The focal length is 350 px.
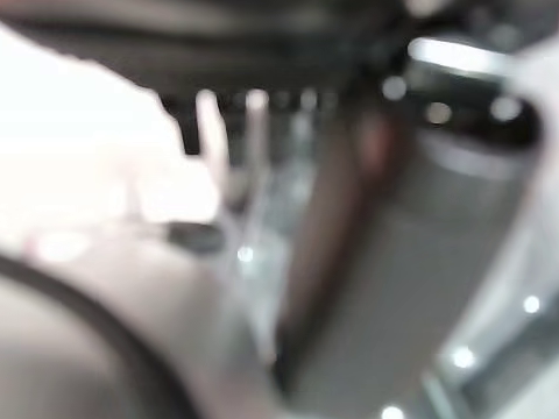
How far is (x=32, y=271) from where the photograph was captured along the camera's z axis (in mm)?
68

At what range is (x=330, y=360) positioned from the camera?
0.297 ft

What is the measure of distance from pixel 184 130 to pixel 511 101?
11.8cm

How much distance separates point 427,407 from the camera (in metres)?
0.28

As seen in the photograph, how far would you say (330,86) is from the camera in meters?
0.07

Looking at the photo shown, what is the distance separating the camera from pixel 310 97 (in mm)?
108

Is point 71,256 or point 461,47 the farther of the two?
point 71,256

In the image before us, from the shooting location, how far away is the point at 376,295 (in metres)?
0.07

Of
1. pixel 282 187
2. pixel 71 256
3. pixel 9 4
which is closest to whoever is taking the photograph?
pixel 9 4

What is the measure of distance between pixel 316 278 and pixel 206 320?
29 mm

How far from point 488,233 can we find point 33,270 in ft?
0.28

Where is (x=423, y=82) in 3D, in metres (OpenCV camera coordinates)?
(0.026, -0.023, 0.064)

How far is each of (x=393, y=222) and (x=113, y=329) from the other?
0.06 m

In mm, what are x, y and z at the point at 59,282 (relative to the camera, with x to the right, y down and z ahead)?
(-44, 14, 68)

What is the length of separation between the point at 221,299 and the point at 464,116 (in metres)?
0.07

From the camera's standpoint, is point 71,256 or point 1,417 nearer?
point 1,417

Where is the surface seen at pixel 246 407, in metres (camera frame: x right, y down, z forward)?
(-0.008, 0.048, 0.087)

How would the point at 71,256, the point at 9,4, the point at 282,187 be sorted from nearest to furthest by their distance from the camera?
1. the point at 9,4
2. the point at 71,256
3. the point at 282,187

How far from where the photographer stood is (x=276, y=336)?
101 mm

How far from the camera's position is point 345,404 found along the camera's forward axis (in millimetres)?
100

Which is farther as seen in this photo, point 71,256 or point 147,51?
point 71,256

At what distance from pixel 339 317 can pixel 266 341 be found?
3.5cm

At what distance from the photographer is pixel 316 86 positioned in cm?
7.5
